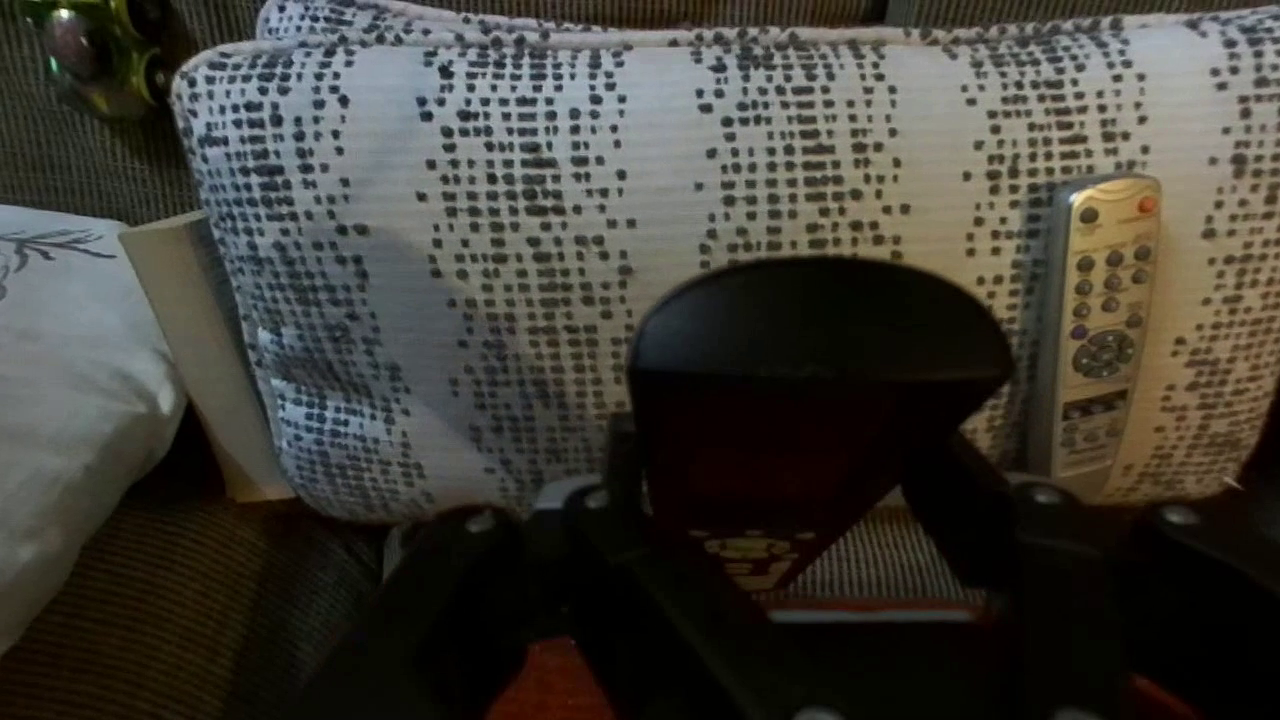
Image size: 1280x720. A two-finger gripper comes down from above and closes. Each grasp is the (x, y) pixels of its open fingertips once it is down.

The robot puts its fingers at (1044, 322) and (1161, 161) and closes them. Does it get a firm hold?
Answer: No

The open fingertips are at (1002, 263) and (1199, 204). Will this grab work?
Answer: Yes

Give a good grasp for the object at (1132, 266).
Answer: [[1010, 261], [1193, 226]]

